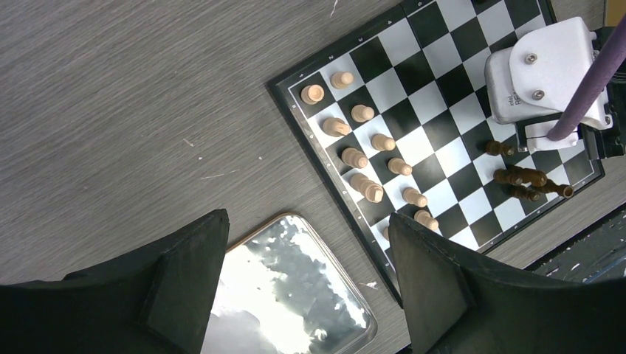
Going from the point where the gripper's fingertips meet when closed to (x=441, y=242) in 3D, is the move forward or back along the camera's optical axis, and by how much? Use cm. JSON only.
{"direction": "back", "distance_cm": 4.7}

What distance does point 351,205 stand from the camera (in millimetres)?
319

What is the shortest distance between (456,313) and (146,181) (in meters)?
0.29

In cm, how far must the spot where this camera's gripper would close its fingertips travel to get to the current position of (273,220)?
17.8

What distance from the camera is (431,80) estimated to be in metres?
0.31

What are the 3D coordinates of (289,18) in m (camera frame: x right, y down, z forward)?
(-0.021, -0.145, 0.289)

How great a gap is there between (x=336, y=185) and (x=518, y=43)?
0.18 meters

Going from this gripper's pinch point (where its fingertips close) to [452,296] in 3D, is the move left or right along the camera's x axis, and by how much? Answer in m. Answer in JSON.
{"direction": "right", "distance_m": 0.039}

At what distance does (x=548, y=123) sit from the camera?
16.5 cm

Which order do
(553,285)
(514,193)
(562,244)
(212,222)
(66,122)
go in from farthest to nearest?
(562,244) > (514,193) > (66,122) > (212,222) > (553,285)

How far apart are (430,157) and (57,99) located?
344 mm

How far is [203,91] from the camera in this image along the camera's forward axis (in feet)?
0.95

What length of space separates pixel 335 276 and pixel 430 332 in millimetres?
258

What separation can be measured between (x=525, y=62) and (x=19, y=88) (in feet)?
1.22

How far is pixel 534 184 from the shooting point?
0.32 meters

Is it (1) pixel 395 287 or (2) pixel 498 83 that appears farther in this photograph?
(1) pixel 395 287

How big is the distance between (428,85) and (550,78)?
0.14m

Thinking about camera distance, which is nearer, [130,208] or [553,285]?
[553,285]

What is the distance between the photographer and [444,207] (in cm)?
33.7

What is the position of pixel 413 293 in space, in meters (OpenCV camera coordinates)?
(0.035, 0.041, 0.112)

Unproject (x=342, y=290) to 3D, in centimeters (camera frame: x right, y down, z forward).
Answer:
(3.3, 12.4, 35.2)

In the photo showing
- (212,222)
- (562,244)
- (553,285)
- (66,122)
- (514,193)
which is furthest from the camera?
(562,244)

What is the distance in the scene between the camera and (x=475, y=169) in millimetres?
334

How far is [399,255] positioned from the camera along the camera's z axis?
0.13 metres

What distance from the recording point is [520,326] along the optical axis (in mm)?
56

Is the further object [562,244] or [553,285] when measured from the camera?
[562,244]

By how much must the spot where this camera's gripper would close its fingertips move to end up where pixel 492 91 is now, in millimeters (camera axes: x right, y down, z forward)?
(109, -69, 37)
